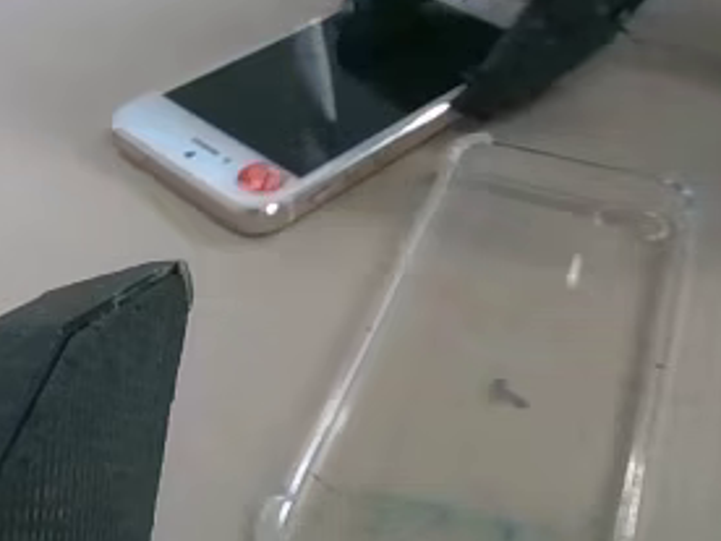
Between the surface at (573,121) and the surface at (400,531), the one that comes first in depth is the surface at (400,531).
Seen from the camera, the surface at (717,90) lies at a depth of 10.7 inches.
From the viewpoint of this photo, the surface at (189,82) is 10.2 inches away.
